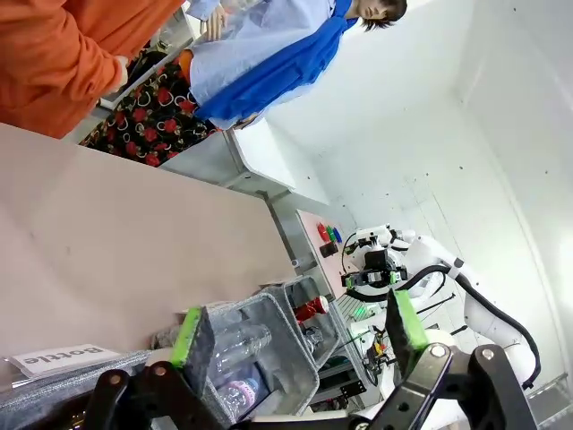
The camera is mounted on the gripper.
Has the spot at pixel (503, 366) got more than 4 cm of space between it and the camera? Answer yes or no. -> Yes.
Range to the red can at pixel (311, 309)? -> 84.0 cm.
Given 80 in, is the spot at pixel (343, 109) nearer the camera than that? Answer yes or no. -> No.
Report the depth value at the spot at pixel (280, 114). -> 265.7 cm.
